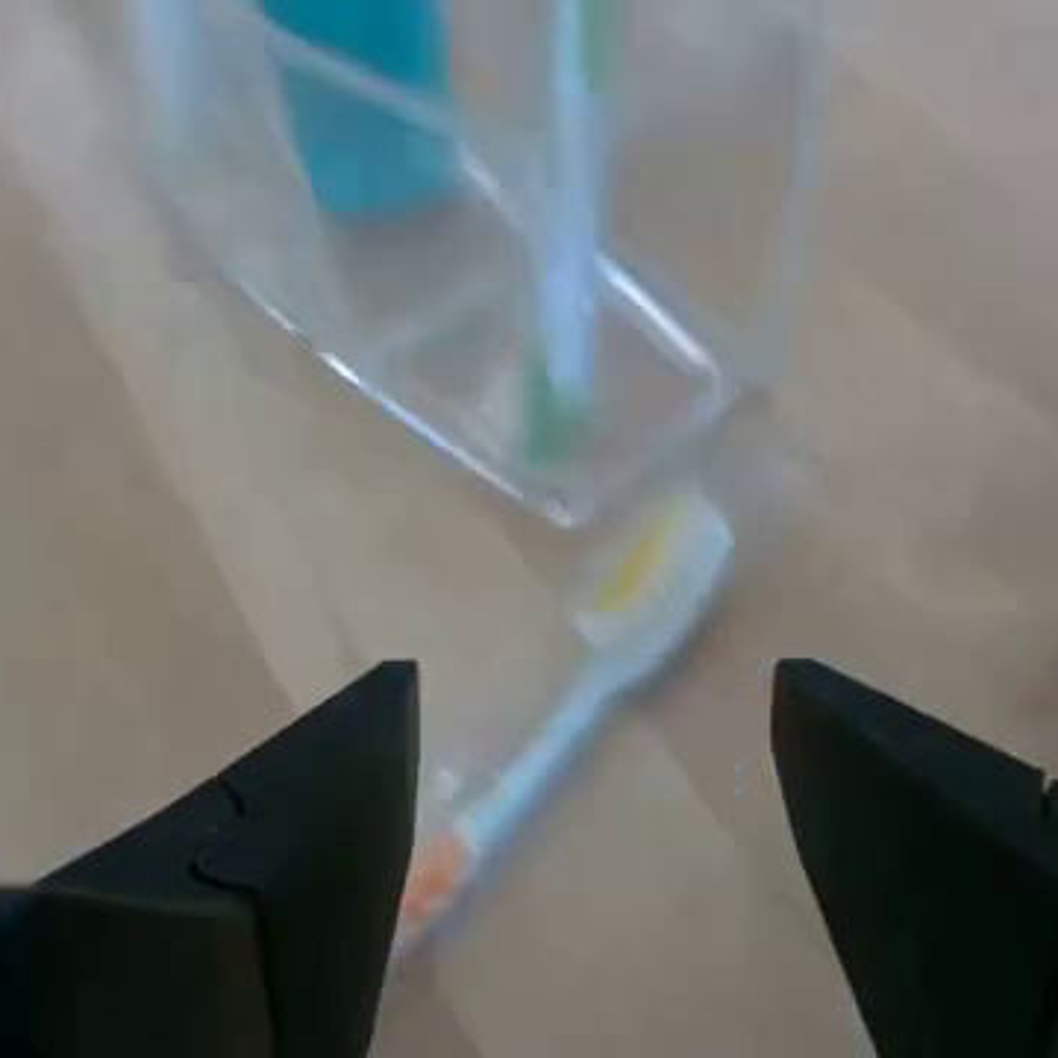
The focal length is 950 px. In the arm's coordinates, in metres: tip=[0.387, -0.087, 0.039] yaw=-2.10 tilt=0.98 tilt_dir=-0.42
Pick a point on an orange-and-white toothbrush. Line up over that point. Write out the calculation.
Orange-and-white toothbrush: pixel (559, 721)
Where the gripper would land: (616, 806)
Offset right in the picture ~ -0.008 m
Offset up in the picture ~ 0.013 m
Picture right, in the arm's axes = (cos(yaw), sin(yaw)) = (cos(-2.10), sin(-2.10)) = (-0.505, -0.863)
Picture up, in the arm's axes = (-sin(yaw), cos(yaw)) = (0.863, -0.505)
Move = offset right * picture right + offset up * picture up = -0.008 * (-0.505, -0.863) + 0.013 * (0.863, -0.505) = (0.015, 0.000) m
Target = tip + move = (0.387, -0.087) + (0.015, 0.000) = (0.402, -0.087) m
Length of the move = sqrt(0.015**2 + 0.000**2) = 0.015 m
Already lined up (within 0.02 m)? 0.015 < 0.02, so yes
